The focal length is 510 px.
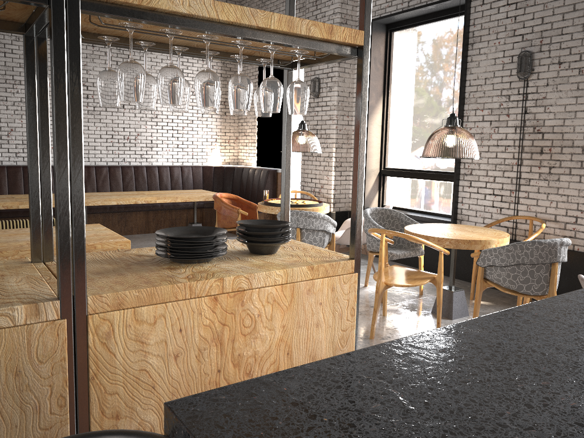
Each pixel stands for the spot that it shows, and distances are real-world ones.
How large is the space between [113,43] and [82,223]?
35.1 inches

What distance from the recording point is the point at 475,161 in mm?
5897

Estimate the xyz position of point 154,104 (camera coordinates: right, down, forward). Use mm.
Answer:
(-575, -438, 2120)

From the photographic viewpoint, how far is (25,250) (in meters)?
3.63

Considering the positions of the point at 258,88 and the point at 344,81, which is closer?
the point at 258,88

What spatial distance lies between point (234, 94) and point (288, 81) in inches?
27.2

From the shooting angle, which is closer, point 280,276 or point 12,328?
point 12,328

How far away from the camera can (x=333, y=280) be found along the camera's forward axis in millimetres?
2203

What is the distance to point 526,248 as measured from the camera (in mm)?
3787

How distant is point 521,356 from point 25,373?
1398 millimetres

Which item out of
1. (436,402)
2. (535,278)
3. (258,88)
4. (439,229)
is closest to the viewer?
(436,402)

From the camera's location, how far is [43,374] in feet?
5.15

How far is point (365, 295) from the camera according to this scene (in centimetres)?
534

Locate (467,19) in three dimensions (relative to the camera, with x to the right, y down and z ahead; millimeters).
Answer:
(2025, -2188, 5838)

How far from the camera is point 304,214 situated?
506 centimetres

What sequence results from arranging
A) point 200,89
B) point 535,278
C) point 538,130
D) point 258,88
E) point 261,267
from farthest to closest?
1. point 538,130
2. point 535,278
3. point 258,88
4. point 261,267
5. point 200,89

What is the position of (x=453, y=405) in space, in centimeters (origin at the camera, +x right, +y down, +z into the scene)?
(29, 35, 91)

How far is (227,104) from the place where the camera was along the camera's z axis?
10.3 m

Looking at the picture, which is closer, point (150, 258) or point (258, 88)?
point (150, 258)

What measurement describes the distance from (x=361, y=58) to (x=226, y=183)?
7.64m

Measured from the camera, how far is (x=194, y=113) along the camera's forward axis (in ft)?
32.7

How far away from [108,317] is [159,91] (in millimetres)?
823

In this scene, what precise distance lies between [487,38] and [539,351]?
530 centimetres
